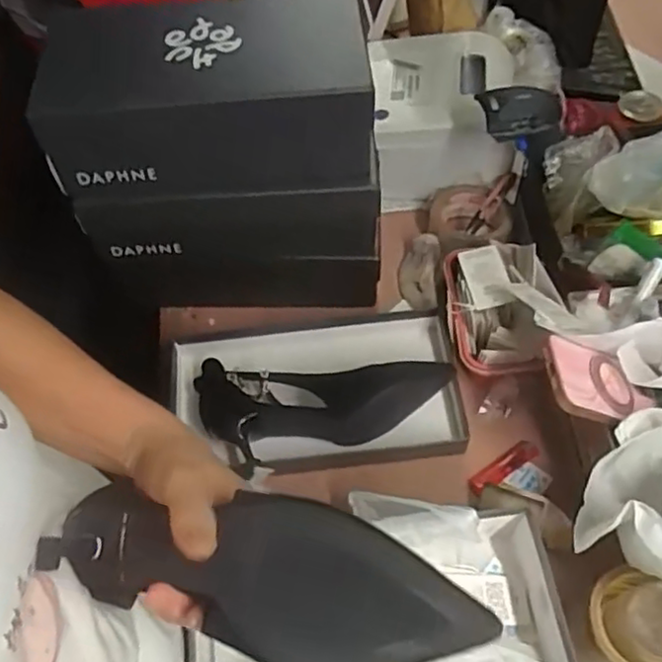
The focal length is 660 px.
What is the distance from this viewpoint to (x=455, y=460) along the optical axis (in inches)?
27.27

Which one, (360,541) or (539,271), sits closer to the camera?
(360,541)

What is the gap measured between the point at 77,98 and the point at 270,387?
322 mm

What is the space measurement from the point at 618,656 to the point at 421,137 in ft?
1.883

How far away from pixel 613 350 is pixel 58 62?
0.554m

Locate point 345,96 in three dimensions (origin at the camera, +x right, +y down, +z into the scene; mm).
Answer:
(13, -202, 583)

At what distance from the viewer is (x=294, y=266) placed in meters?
0.734

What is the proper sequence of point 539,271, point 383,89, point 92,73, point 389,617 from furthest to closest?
point 383,89
point 539,271
point 92,73
point 389,617

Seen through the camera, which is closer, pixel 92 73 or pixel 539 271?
pixel 92 73

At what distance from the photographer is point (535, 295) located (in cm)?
64.6

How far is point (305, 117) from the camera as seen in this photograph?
1.957 feet

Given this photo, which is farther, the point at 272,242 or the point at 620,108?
the point at 620,108

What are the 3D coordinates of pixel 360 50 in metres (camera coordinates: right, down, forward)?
(0.026, -0.244, 0.592)

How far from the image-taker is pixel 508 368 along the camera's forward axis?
670 mm

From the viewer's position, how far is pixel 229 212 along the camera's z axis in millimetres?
665

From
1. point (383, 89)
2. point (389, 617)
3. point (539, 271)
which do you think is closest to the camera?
point (389, 617)

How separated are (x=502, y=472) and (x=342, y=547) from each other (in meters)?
0.388

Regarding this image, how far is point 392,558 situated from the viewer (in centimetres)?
31.1

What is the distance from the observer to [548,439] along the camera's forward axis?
2.227 feet

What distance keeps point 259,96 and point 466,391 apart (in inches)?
14.02

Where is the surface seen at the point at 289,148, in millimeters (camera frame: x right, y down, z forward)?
(-37, -166, 618)

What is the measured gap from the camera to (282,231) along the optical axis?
0.689m
